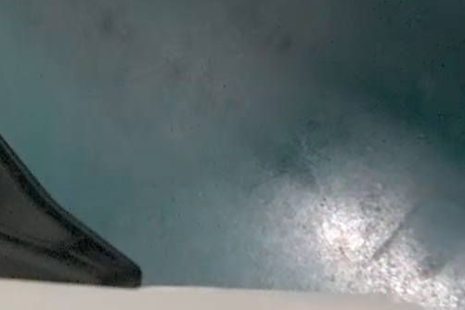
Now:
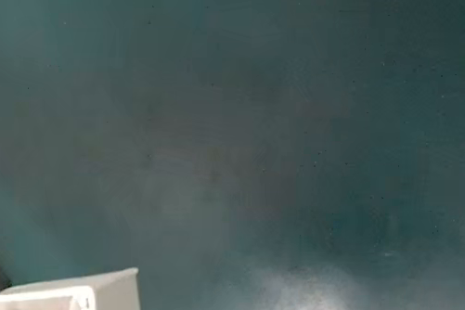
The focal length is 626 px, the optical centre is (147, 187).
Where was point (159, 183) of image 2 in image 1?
[123, 52]
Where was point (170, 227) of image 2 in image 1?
[138, 109]
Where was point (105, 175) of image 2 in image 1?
[62, 47]
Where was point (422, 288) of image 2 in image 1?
out of view
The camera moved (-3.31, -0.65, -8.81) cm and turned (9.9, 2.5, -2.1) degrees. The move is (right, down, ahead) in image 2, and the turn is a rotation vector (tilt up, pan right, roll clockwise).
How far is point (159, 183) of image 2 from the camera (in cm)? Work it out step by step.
In image 1: (123, 52)
Lens distortion: small, but non-square pixels can throw off triangulation
Depth by eye ~ 41.8 cm
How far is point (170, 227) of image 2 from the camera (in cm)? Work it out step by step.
In image 1: (138, 109)
Lens distortion: small, but non-square pixels can throw off triangulation
Depth by eye ~ 40.9 cm
